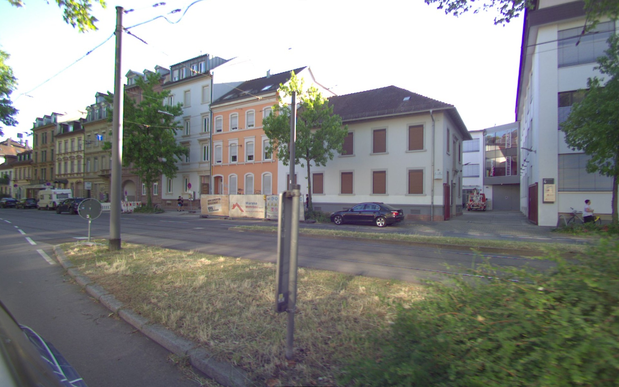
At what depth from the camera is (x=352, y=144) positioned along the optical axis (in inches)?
1059

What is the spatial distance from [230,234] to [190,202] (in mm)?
23825

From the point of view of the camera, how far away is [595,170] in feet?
50.1

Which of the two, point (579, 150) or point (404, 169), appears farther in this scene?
point (404, 169)

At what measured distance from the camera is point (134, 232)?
52.5ft

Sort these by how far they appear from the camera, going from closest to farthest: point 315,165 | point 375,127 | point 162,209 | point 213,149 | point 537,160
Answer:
point 537,160
point 375,127
point 315,165
point 213,149
point 162,209

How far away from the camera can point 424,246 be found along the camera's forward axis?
10.7m

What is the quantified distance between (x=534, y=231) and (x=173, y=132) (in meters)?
37.6

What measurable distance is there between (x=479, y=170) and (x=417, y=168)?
30.1 meters

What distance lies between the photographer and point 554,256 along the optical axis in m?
8.87

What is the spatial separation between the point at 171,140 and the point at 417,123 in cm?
2331

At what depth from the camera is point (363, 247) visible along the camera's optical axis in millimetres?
10998

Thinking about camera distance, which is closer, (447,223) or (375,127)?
(447,223)

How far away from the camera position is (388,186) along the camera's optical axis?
2511 centimetres

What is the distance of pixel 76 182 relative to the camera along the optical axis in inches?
2102

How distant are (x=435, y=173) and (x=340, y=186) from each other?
301 inches

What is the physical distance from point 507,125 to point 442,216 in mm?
30198

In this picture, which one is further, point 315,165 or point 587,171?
point 315,165

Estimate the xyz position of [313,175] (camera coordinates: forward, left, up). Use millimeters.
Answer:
(28719, -789, 1457)

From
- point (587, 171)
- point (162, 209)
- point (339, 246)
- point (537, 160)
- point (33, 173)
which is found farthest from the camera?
point (33, 173)

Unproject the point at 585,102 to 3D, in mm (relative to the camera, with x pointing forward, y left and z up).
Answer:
(16506, -14412, 4501)

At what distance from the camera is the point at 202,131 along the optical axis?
3704 centimetres

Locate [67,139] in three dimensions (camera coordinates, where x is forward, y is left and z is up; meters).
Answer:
(55.60, 41.08, 8.82)
